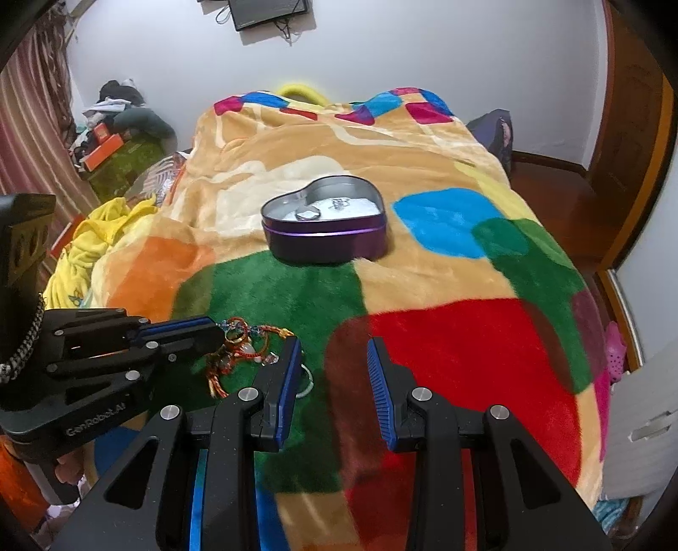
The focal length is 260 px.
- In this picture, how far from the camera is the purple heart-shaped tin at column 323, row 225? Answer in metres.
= 0.177
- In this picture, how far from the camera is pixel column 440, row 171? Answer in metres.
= 0.266
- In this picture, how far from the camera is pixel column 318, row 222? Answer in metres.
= 0.177
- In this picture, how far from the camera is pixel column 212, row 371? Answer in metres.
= 0.150
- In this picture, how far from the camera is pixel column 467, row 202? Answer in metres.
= 0.225
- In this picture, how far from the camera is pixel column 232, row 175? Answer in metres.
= 0.346
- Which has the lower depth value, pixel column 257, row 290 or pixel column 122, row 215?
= pixel column 257, row 290
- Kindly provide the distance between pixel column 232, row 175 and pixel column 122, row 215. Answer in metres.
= 0.554
